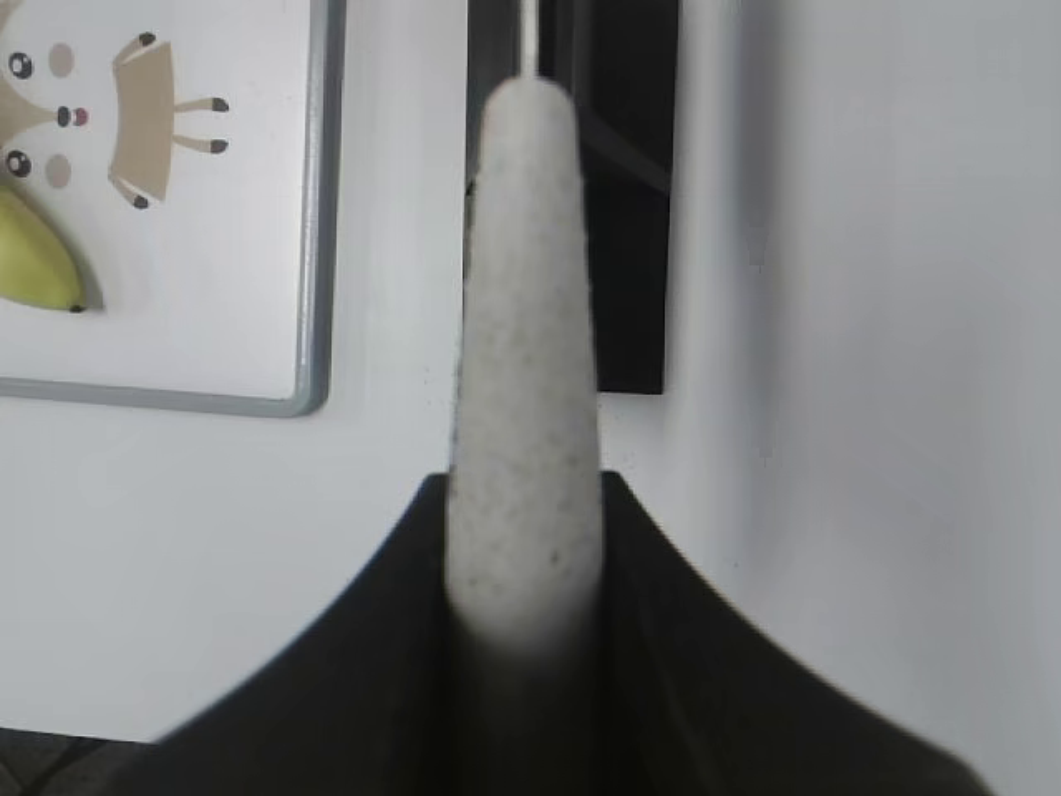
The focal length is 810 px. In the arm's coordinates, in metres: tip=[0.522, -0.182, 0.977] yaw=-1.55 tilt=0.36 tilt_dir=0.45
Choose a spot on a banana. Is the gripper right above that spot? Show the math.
Banana: pixel (38, 272)
Going straight down, the gripper lands at: (525, 538)
Error right in the image ≈ -0.210 m
Error up in the image ≈ 0.042 m
Image right, in the arm's axes = (cos(yaw), sin(yaw)) = (cos(-1.55), sin(-1.55)) = (0.021, -1.000)
Image up, in the arm's axes = (-sin(yaw), cos(yaw)) = (1.000, 0.021)
Move = error right · image right + error up · image up = -0.210 · (0.021, -1.000) + 0.042 · (1.000, 0.021) = (0.038, 0.211) m
Target = tip + move = (0.522, -0.182) + (0.038, 0.211) = (0.560, 0.029) m
Distance to move = √(0.038² + 0.211²) = 0.214 m
Lined up (within 0.02 m)? 0.214 ≥ 0.02, so no
